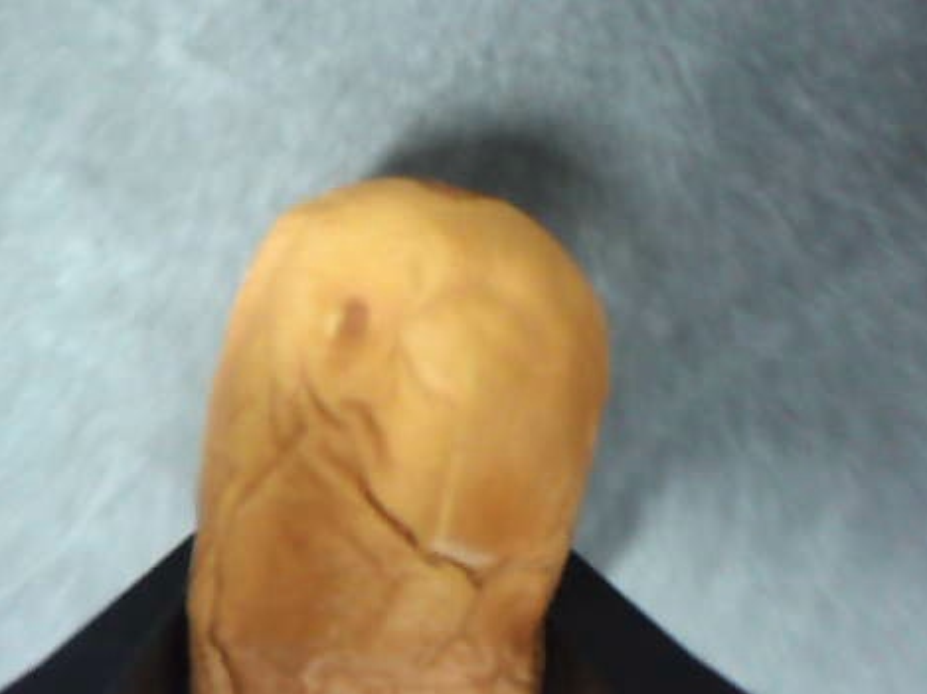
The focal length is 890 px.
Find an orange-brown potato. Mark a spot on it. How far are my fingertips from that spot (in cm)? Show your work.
Where the fingertips would meet: at (363, 557), depth: about 12.3 cm
Orange-brown potato: at (388, 483), depth: about 10.0 cm
Ahead = object depth - fingertip depth = 10.0 - 12.3 = -2.3 cm
Right of the fingertips: about 0.3 cm
Down from the fingertips: about -1.4 cm
Distance = sqrt(ahead^2 + right^2 + down^2) = sqrt((-2.3)^2 + 0.3^2 + (-1.4)^2) = 2.7 cm
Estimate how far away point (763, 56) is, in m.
0.123
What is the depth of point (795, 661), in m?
0.143
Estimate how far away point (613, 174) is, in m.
0.130
